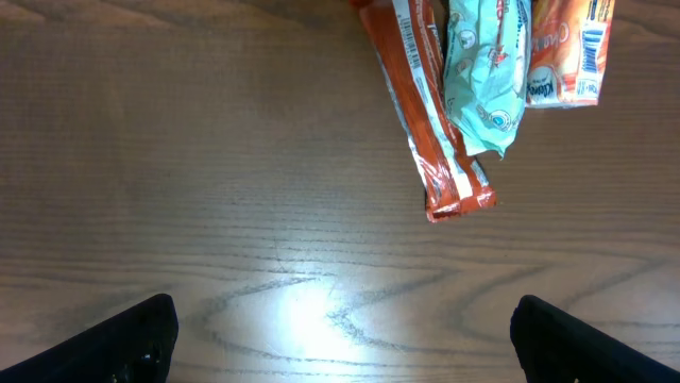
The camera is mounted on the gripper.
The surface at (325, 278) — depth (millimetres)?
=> Roughly 271 mm.
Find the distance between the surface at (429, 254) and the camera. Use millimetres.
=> Roughly 276 mm.
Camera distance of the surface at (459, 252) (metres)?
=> Roughly 0.279 m.
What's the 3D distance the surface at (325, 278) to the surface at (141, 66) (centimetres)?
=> Roughly 19.6 cm.
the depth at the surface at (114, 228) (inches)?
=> Roughly 9.6 in.
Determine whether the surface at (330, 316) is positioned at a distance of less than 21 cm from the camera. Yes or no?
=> No.
